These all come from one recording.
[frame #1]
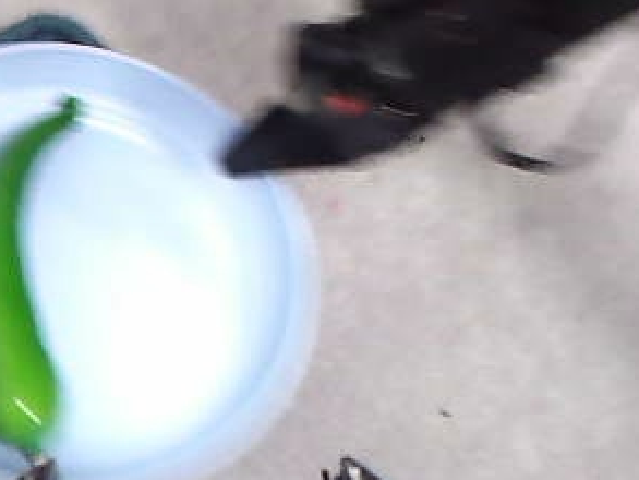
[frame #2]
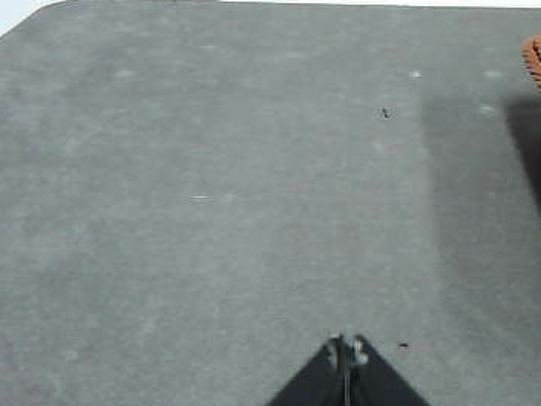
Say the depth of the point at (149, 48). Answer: Maybe 24.2 in.
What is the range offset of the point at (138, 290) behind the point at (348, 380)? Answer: The point at (138, 290) is farther by 8.6 in.
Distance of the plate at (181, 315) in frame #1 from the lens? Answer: 15.9 in or so.
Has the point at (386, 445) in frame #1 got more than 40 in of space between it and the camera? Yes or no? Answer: No
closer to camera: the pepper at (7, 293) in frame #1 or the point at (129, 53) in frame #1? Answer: The pepper at (7, 293) in frame #1 is closer to the camera.
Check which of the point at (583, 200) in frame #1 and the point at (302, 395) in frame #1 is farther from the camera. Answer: I think the point at (583, 200) in frame #1.
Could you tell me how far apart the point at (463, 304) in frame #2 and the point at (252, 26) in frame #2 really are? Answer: ~16.6 in
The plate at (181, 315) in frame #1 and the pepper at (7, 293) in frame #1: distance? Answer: 3.0 in
